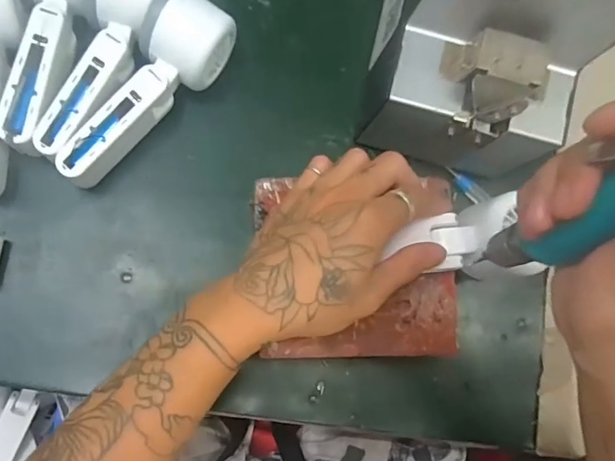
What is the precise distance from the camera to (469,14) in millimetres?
349

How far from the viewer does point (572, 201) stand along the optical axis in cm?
22.6

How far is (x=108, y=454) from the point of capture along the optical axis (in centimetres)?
24.2

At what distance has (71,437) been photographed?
0.248 meters

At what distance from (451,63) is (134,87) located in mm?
218

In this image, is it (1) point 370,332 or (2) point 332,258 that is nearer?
(2) point 332,258

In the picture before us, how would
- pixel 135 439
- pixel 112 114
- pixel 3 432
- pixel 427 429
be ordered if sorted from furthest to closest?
pixel 3 432, pixel 427 429, pixel 112 114, pixel 135 439

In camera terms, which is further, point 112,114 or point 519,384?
point 519,384

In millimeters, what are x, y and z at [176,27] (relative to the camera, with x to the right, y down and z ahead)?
(-95, -142, 346)

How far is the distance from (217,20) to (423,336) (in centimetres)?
27.5

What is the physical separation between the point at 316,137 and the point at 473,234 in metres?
0.148

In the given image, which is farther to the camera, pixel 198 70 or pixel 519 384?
pixel 519 384

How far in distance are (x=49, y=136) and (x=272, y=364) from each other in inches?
9.28

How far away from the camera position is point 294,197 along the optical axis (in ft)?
1.040

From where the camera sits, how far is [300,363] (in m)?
0.363

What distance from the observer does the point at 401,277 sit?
1.026 feet

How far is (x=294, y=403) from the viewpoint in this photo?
1.174 ft

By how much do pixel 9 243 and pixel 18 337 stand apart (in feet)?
0.242

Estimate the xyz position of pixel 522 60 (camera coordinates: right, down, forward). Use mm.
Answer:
(130, -103, 331)

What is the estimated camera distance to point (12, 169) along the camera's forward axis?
352 mm

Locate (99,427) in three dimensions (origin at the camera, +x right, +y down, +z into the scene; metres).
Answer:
(-0.119, 0.112, 0.247)

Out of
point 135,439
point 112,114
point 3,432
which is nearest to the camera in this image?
point 135,439

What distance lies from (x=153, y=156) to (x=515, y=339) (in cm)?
32.7
